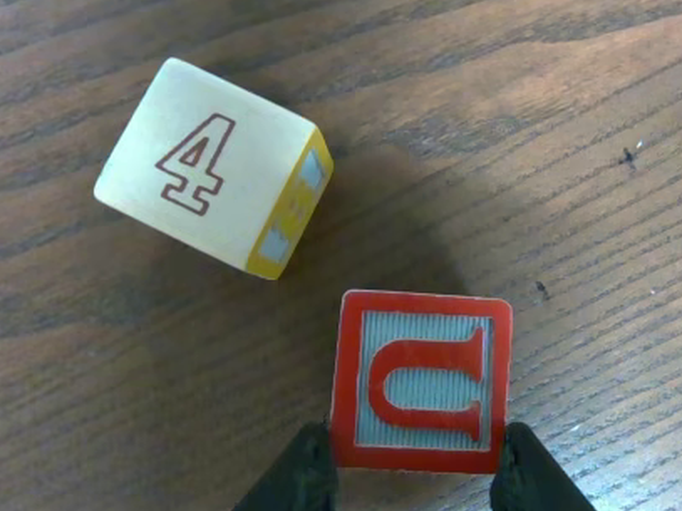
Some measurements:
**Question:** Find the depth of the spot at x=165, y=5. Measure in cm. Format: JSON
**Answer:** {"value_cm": 13.7}

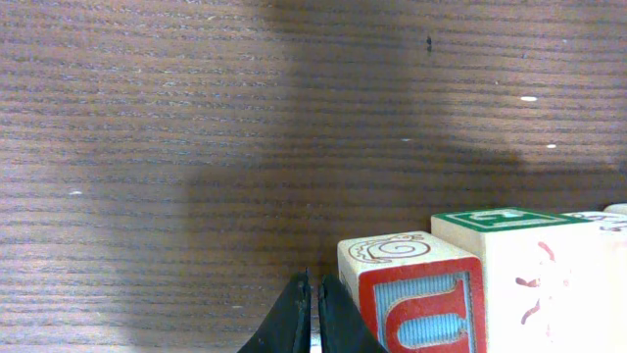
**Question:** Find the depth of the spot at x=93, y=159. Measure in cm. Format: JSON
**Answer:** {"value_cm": 9.3}

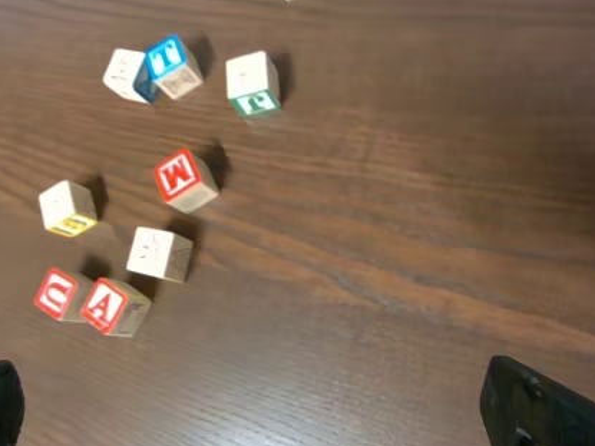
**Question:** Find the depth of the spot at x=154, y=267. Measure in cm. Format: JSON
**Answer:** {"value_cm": 30.0}

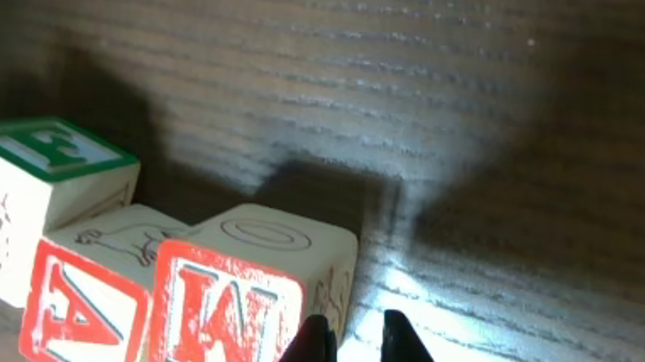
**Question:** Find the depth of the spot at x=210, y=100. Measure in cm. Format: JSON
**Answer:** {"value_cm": 12.8}

